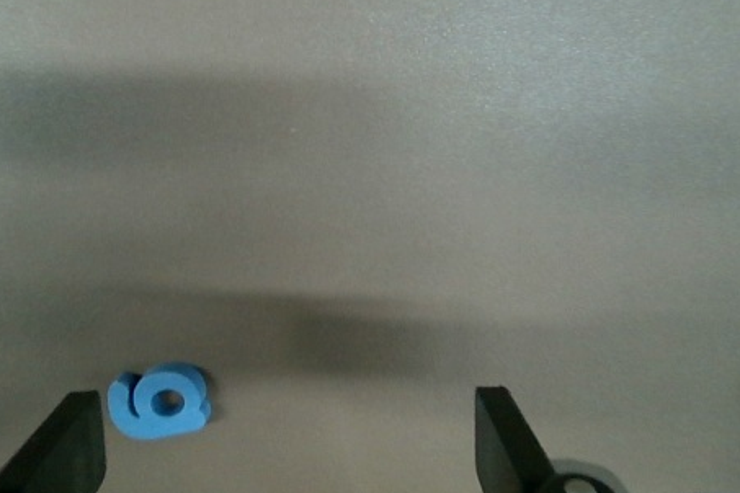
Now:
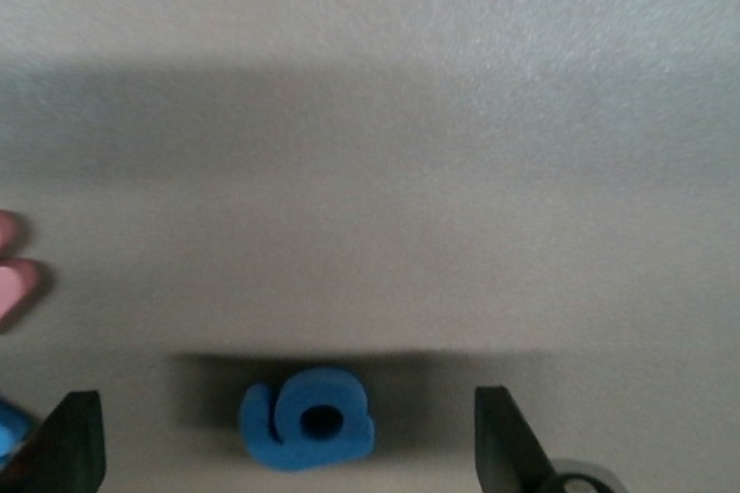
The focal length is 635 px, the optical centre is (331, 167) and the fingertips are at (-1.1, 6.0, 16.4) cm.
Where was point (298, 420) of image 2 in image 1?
[150, 400]
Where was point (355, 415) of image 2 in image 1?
[194, 398]
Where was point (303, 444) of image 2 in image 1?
[154, 418]
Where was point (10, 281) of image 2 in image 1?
out of view
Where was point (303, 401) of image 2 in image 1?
[155, 386]
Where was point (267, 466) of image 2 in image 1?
[127, 433]
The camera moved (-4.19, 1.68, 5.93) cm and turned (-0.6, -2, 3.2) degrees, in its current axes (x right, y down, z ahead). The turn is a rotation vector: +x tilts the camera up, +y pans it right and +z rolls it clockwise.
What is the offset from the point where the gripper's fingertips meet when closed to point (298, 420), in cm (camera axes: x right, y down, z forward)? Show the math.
Match in image 1: (150, 400)
Lens distortion: small
Without the rotation = (150, 400) rotated by (0.6, 2, -3.2) degrees = (187, 399)
Shift in x = 187 - 298 = -111 px
Pixels from centre = 187 - 331 = -144 px
Depth = (focal length · move right - pixels from centre · move ahead) / shift = (635 · (-4.19) - (-144) · 5.93) / (-111) = (-2660.65 - (-853.92)) / (-111) = -1806.73 / (-111) = 16.3 cm
Right of the camera = (x - centre x) · depth / focal length = (298 - 331) · 16.3 / 635 = -0.8 cm
Down from the camera = (y - centre y) · depth / focal length = (420 - 167) · 16.3 / 635 = 6.5 cm
From the fingertips = (right, down, depth) - fingertips = (-0.8, 6.5, 16.3) - (-1.1, 6.0, 16.4) = (0.3, 0.5, -0.1) cm
Between the fingers? yes
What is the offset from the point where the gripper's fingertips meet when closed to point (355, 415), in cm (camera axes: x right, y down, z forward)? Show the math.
Match in image 1: (194, 398)
Lens distortion: small
Without the rotation = (194, 398) rotated by (0.6, 2, -3.2) degrees = (230, 396)
Shift in x = 230 - 355 = -125 px
Pixels from centre = 230 - 331 = -101 px
Depth = (focal length · move right - pixels from centre · move ahead) / shift = (635 · (-4.19) - (-101) · 5.93) / (-125) = (-2660.65 - (-598.93)) / (-125) = -2061.72 / (-125) = 16.5 cm
Right of the camera = (x - centre x) · depth / focal length = (355 - 331) · 16.5 / 635 = 0.6 cm
Down from the camera = (y - centre y) · depth / focal length = (415 - 167) · 16.5 / 635 = 6.4 cm
From the fingertips = (right, down, depth) - fingertips = (0.6, 6.4, 16.5) - (-1.1, 6.0, 16.4) = (1.7, 0.4, 0.1) cm
Between the fingers? yes
